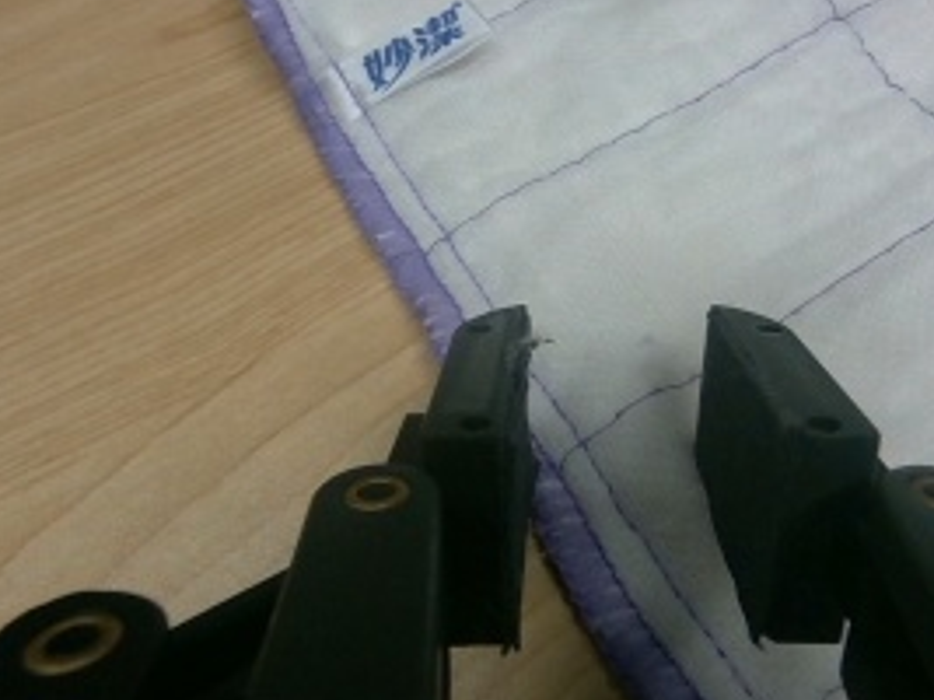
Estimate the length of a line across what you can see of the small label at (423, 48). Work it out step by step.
True size ≈ 3.3 cm
Edges: (350, 89), (481, 17)
Size in the image = √((481 - 350)² + (89 - 17)²) = 149 px
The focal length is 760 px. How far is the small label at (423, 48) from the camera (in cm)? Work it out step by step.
Distance from the camera = focal length × true size / size in the image = 760 × 3.3 / 149 = 16.8 cm
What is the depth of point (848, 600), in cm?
7.3
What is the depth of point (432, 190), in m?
0.14
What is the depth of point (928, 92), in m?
0.14
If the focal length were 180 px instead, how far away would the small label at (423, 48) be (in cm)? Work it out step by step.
Distance from the camera = focal length × true size / size in the image = 180 × 3.3 / 149 = 4.0 cm
